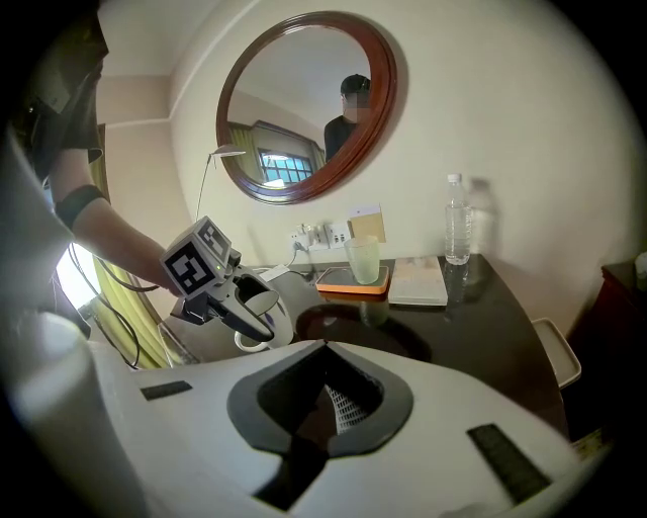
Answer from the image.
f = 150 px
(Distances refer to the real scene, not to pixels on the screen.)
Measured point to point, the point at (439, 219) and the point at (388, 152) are 23 centimeters apart.
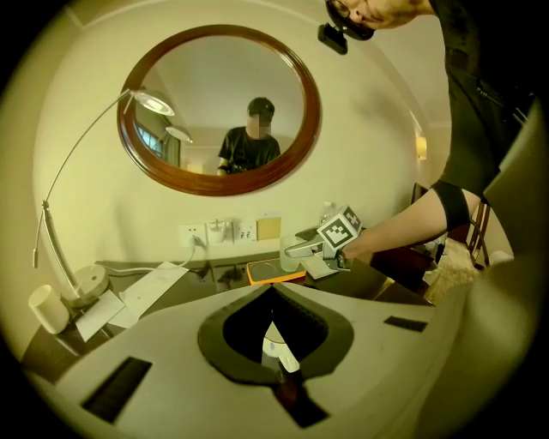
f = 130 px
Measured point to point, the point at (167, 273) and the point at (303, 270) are 45 centimeters apart.
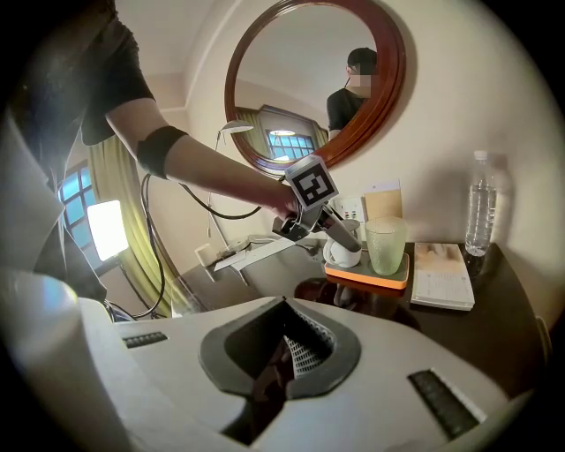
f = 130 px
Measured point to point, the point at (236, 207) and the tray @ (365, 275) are 91 centimeters apart.
